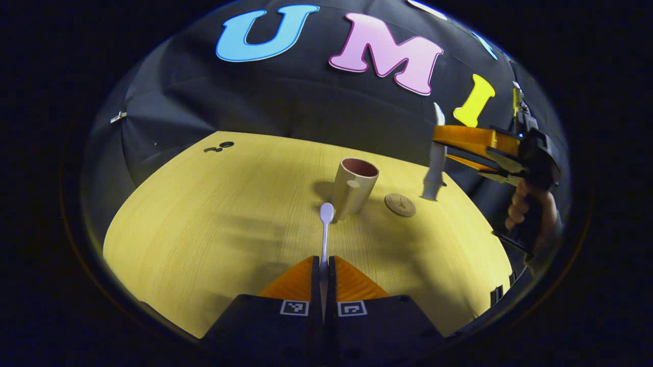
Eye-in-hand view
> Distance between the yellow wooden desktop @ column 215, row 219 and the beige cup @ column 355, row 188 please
24.7 centimetres
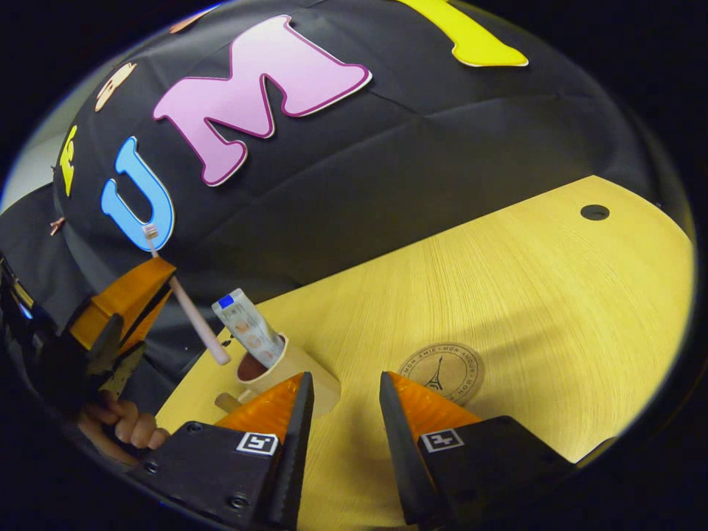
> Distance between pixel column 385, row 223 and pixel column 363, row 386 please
30.5 centimetres
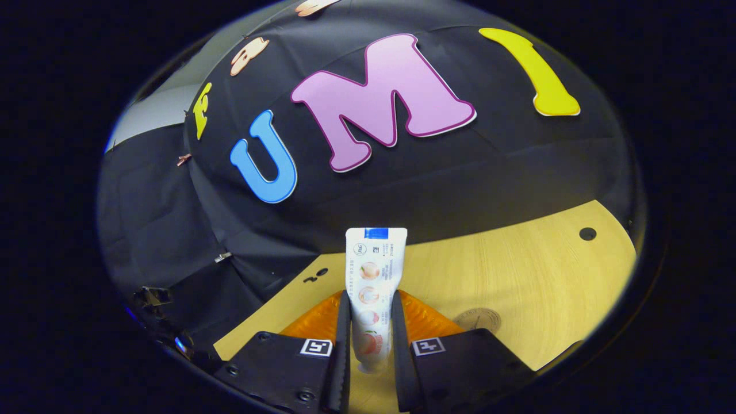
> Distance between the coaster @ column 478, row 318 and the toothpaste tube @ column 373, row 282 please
25.0 centimetres
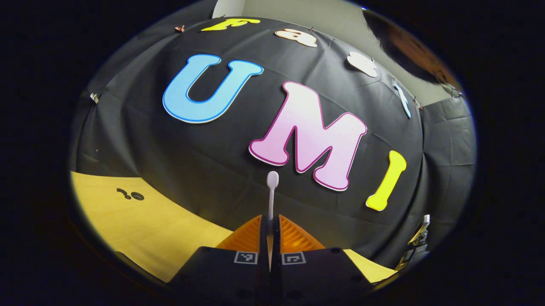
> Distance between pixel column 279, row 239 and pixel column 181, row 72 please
59.3 centimetres
